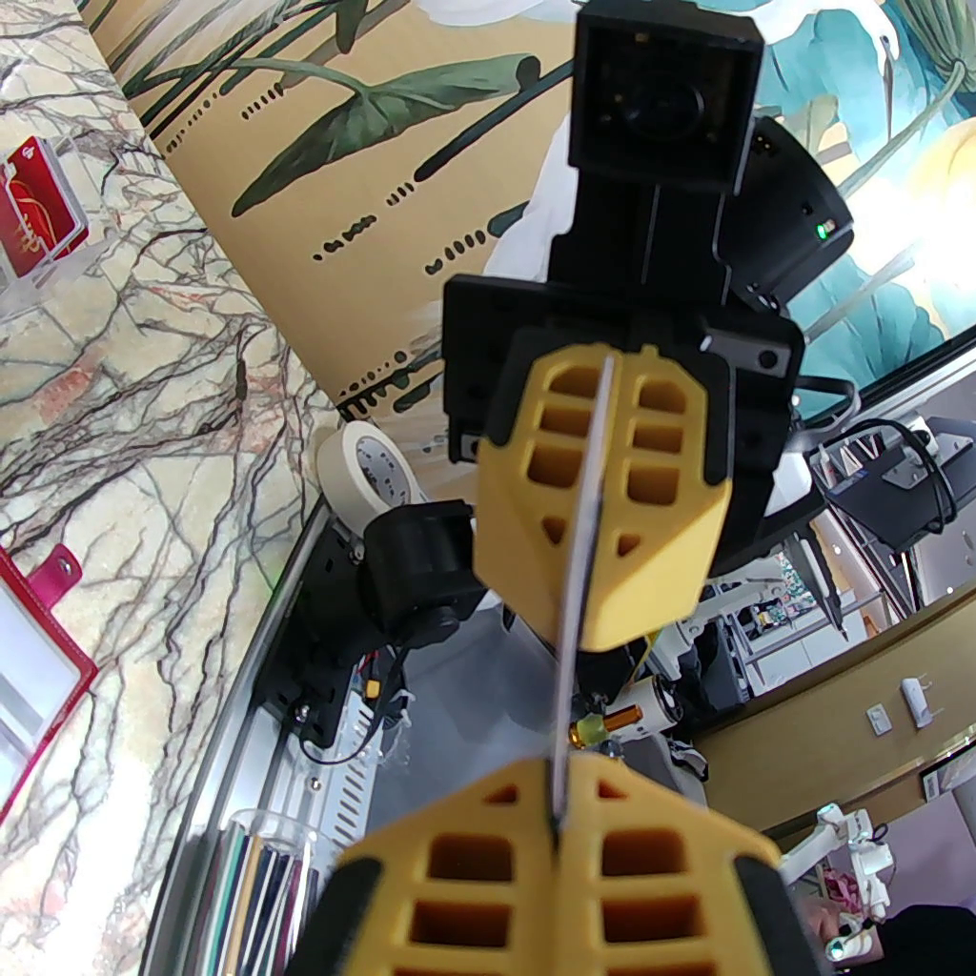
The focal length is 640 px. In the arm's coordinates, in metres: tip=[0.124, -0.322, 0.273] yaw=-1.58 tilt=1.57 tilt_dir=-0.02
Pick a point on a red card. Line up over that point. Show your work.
Red card: at (57, 221)
Going straight down, the gripper lands at: (24, 868)
Error right in the image ≈ -0.230 m (measured parallel to the ground, though from here the point appears right of the landing spot)
Error up in the image ≈ 0.264 m
Image right, in the arm's axes = (cos(yaw), sin(yaw)) = (cos(-1.58), sin(-1.58)) = (-0.009, -1.000)
Image up, in the arm's axes = (-sin(yaw), cos(yaw)) = (1.000, -0.009)
Move = error right * image right + error up * image up = -0.230 * (-0.009, -1.000) + 0.264 * (1.000, -0.009) = (0.266, 0.228) m
Target = tip + move = (0.124, -0.322) + (0.266, 0.228) = (0.390, -0.094) m
Distance to move = sqrt(0.266^2 + 0.228^2) = 0.350 m
Lined up before moving (within 0.02 m)? 0.350 >= 0.02, so no
